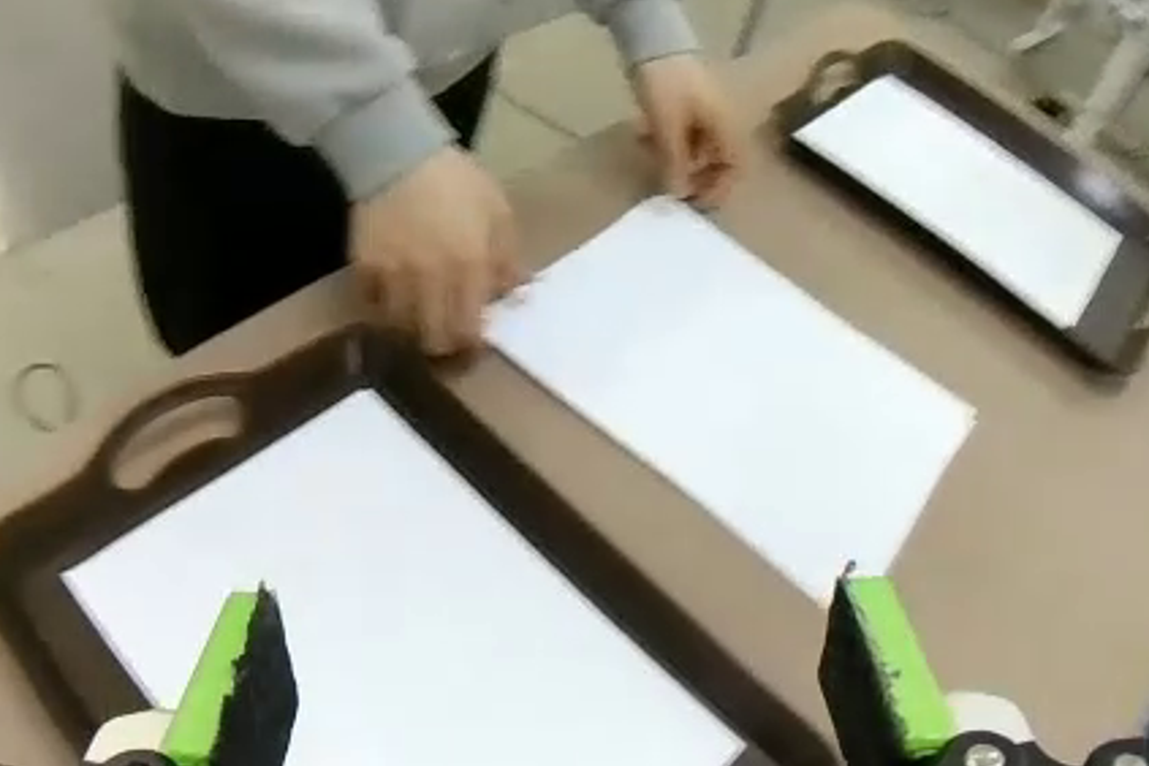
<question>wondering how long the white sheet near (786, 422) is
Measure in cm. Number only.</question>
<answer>30.1</answer>
